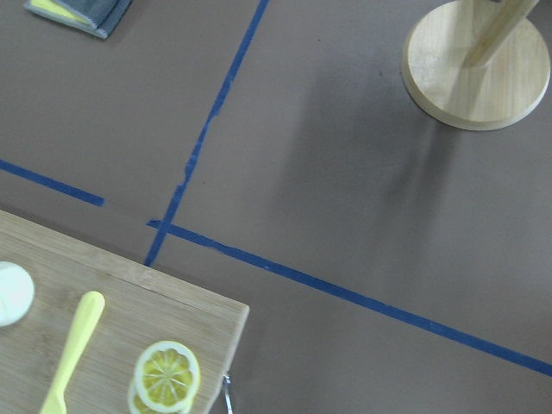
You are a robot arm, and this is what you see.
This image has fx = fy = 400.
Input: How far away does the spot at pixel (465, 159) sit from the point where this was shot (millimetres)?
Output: 399 mm.
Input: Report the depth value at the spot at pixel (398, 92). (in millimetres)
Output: 421 mm.
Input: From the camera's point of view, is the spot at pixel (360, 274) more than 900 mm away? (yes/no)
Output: No.
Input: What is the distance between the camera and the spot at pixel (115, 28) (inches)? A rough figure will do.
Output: 18 in.
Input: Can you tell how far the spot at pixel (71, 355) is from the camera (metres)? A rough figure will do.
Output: 0.36 m.
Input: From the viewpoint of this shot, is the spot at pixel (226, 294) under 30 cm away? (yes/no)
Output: No.
